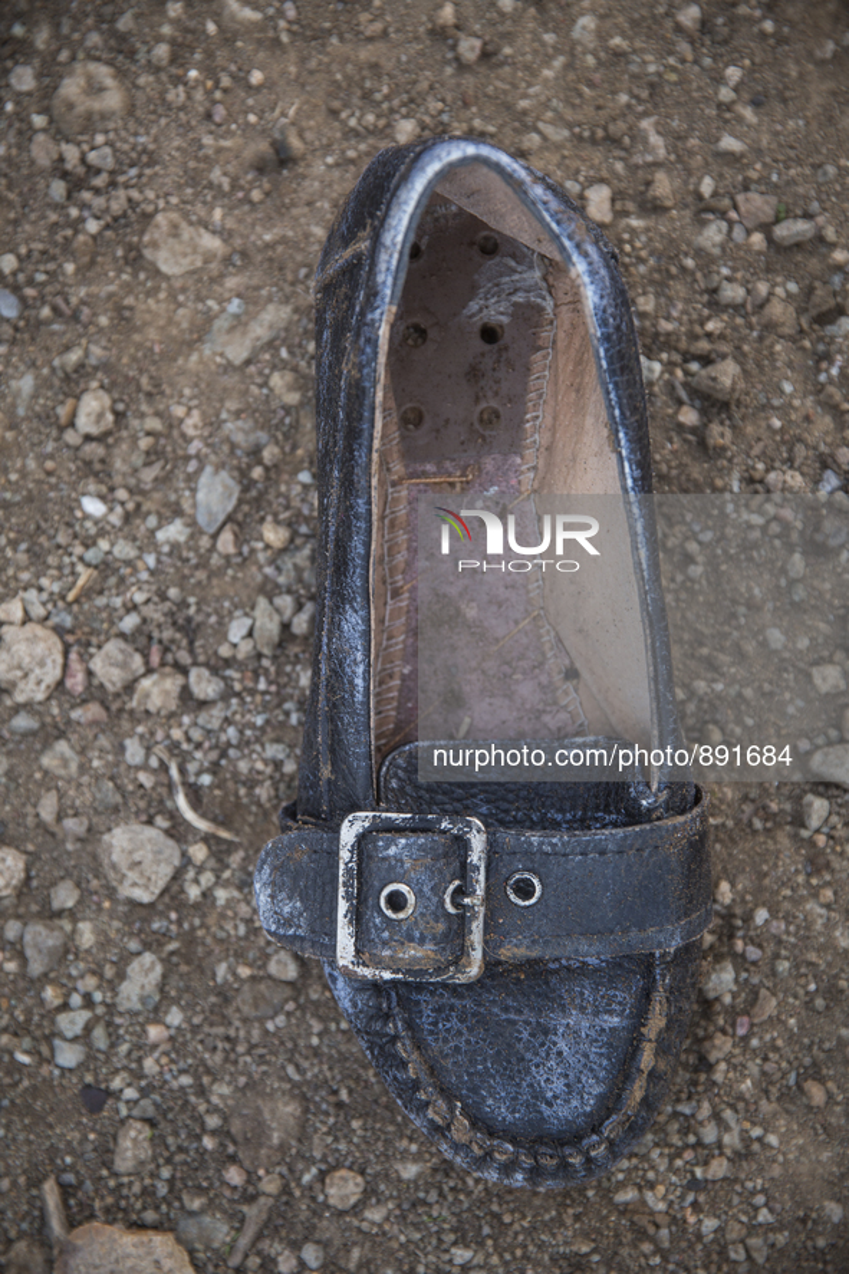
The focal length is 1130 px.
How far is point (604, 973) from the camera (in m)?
0.257
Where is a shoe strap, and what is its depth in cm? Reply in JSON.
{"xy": [519, 866], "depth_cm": 24.1}
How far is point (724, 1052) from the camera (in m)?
0.311
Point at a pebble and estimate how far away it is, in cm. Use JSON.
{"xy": [180, 244], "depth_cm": 32.1}
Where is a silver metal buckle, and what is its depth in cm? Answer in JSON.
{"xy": [467, 902], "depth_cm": 23.8}
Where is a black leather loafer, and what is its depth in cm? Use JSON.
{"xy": [464, 871], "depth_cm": 23.9}
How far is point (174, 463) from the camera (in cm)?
31.8
